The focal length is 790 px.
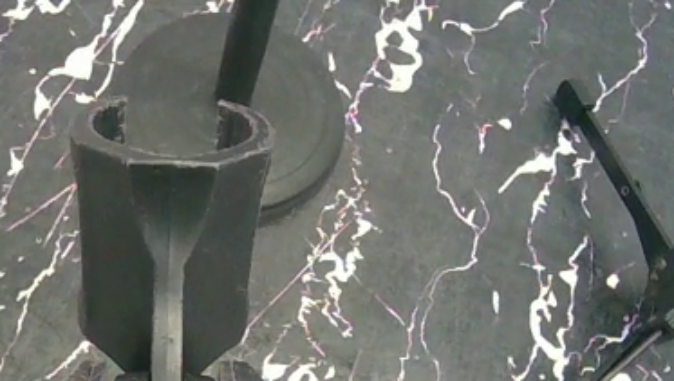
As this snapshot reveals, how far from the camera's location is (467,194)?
1.287 feet

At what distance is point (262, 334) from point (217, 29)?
5.81 inches

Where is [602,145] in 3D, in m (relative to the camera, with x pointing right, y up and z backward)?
(0.121, 0.019, -0.405)

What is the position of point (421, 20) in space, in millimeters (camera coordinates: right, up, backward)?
(41, 87, -435)

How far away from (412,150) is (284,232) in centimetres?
7.9

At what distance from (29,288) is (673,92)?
13.46 inches

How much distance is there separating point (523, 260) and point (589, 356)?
51mm

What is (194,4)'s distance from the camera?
1.320 feet

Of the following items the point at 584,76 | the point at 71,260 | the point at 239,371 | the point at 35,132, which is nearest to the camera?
the point at 239,371

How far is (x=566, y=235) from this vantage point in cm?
39.6

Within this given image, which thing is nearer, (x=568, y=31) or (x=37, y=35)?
(x=37, y=35)

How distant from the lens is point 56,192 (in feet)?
1.102

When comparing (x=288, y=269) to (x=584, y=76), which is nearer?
(x=288, y=269)

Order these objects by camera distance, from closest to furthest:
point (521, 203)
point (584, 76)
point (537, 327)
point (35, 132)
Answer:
1. point (35, 132)
2. point (537, 327)
3. point (521, 203)
4. point (584, 76)

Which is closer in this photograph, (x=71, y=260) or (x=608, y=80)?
(x=71, y=260)

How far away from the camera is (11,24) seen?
36.9 centimetres

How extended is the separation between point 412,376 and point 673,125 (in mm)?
202

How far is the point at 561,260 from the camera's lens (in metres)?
0.389

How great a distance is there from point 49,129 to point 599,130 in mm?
259

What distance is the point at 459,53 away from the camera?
431mm

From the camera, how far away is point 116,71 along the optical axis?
0.372m

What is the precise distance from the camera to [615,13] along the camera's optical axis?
18.53 inches

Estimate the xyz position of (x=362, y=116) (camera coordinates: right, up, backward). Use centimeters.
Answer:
(1.0, 3.5, -39.7)
